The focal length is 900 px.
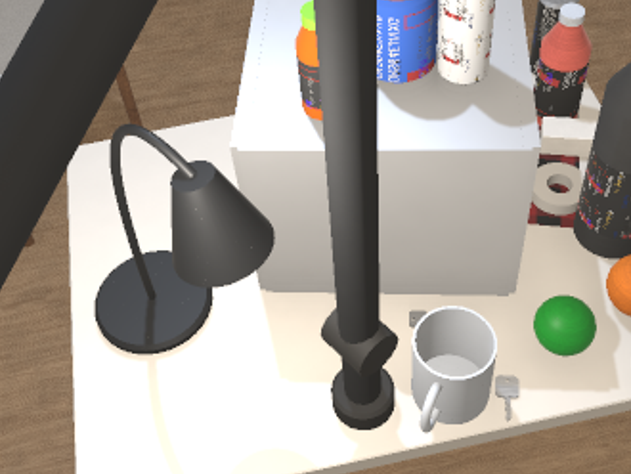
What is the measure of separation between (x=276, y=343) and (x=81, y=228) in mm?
321

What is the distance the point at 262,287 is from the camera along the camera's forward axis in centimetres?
110.5

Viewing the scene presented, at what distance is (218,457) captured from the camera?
984 mm

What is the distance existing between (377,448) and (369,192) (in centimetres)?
38.1

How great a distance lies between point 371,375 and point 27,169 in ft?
2.056

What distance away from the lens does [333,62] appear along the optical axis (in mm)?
590

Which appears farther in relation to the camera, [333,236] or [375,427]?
[375,427]

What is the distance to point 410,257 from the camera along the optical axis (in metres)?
1.028

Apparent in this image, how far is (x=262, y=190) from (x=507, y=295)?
332 millimetres

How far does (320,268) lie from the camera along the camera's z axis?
1058mm

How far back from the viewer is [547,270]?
1.097m

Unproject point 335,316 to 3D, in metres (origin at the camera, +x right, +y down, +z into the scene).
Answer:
(0.019, 0.077, 0.886)

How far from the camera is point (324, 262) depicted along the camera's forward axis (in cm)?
104.8

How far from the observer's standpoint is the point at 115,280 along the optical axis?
111.1cm

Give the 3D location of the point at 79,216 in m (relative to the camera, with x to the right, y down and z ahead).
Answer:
(-0.315, -0.027, 1.199)
